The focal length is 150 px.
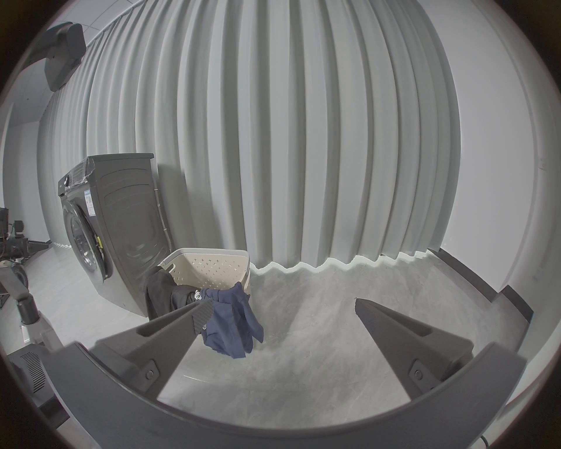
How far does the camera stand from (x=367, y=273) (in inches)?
37.81

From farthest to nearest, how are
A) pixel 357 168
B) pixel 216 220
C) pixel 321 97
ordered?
pixel 216 220
pixel 357 168
pixel 321 97

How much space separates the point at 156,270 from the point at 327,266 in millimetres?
1020

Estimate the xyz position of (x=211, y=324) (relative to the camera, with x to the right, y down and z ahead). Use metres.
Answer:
(-0.217, 0.311, 0.396)

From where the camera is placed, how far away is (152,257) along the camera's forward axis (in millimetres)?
681

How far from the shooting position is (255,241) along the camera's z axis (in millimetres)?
970

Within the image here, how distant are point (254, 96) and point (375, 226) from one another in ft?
3.652

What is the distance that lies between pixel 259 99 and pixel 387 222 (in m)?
1.105

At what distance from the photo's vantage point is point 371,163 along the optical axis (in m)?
0.823

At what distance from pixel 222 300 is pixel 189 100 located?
3.466 ft

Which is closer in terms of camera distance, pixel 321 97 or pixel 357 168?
pixel 321 97

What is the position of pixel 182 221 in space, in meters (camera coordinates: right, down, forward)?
(-0.695, -0.023, 0.964)

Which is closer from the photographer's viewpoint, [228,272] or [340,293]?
[228,272]

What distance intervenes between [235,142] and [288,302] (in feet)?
3.148

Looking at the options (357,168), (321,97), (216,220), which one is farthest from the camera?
(216,220)

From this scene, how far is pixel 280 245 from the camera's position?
39.79 inches

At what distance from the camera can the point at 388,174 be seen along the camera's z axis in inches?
32.22

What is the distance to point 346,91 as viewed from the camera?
0.679 meters

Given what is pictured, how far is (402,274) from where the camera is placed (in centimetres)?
90.2

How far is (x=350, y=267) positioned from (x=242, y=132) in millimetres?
1143

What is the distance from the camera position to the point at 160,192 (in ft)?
2.735

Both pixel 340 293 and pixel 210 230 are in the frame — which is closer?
pixel 340 293

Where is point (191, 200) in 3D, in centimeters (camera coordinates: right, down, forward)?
(-55.7, -15.0, 86.3)
